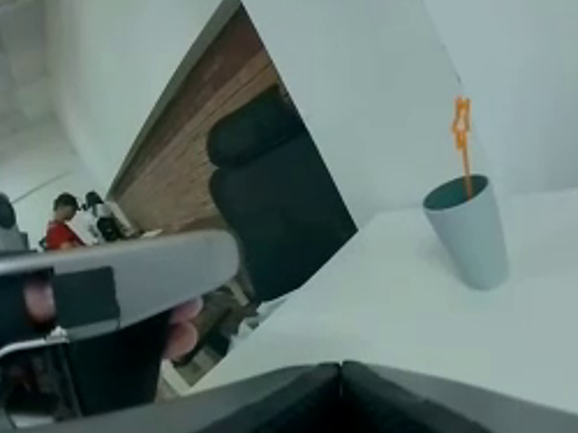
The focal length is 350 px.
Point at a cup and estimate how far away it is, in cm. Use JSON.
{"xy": [472, 228], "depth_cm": 34.6}
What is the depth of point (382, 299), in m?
0.467
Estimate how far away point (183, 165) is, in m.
2.038
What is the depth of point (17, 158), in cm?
389.0
